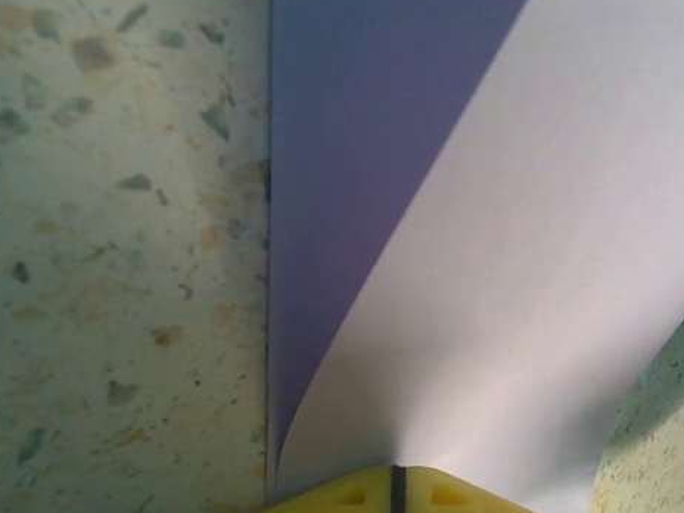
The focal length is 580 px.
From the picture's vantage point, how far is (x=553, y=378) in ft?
0.378

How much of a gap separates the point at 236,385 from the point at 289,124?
0.031 meters

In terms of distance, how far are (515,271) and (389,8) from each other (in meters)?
0.049

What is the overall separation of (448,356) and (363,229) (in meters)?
0.030

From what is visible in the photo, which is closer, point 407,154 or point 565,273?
point 407,154

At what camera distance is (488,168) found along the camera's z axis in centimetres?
8.5

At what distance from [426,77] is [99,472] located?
6.0 centimetres

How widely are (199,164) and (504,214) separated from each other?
0.165ft

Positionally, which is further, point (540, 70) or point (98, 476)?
point (540, 70)

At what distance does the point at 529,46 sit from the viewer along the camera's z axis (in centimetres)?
8.3

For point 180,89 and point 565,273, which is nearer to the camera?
point 180,89

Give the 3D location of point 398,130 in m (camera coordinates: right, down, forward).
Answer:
(0.007, -0.016, 0.073)

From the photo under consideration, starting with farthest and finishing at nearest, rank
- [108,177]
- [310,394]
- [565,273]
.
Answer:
1. [565,273]
2. [310,394]
3. [108,177]

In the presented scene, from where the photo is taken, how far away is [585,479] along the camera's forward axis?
0.471ft

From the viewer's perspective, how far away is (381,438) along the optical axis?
0.087 m

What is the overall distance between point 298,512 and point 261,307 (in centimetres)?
2.7

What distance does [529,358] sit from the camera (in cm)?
10.7

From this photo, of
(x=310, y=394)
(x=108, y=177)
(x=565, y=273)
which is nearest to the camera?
(x=108, y=177)

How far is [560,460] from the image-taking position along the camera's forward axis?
5.08 inches

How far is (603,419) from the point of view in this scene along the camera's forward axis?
140 millimetres

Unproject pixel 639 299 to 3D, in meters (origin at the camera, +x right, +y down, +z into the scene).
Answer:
(0.073, 0.011, 0.134)

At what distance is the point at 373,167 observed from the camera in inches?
2.86

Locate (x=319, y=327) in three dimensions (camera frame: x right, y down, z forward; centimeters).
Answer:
(-0.3, 0.9, 7.4)
